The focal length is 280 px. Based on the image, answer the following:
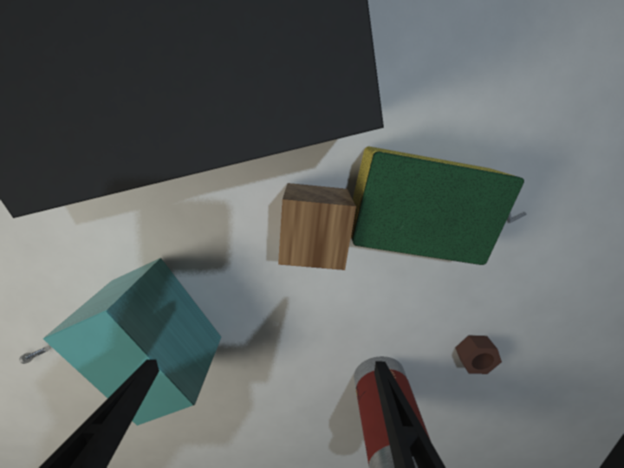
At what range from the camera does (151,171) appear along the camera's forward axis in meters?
0.120

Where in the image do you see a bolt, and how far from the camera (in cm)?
(31,355), 27.1 cm

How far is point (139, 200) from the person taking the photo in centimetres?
22.0

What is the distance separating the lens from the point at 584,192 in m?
0.222

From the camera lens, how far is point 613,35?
0.595ft

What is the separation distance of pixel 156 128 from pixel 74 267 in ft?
0.666

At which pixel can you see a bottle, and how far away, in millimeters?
(373, 410), 240 millimeters

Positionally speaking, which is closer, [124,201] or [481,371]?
[124,201]

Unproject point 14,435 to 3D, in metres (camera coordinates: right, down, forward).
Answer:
(-0.341, 0.231, 0.326)

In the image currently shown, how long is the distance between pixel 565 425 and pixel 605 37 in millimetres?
393

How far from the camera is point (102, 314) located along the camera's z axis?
175 millimetres

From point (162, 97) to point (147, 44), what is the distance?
0.017 metres

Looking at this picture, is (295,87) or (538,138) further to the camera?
(538,138)

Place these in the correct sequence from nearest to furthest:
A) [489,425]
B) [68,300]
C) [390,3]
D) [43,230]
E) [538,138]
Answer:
[390,3] < [538,138] < [43,230] < [68,300] < [489,425]

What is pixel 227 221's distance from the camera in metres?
0.228

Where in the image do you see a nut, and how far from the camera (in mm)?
[476, 347], 261 mm

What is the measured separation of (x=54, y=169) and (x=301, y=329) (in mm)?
216

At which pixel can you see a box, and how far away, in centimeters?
[172, 89], 10.8 centimeters

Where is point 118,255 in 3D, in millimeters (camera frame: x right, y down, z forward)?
(-162, 18, 238)

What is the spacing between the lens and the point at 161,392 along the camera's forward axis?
20.2 centimetres

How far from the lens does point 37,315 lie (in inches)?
10.29

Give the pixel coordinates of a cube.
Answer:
[315,226]

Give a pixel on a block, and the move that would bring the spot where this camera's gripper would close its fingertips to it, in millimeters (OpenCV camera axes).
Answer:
(139, 333), offset (-99, 20, 90)
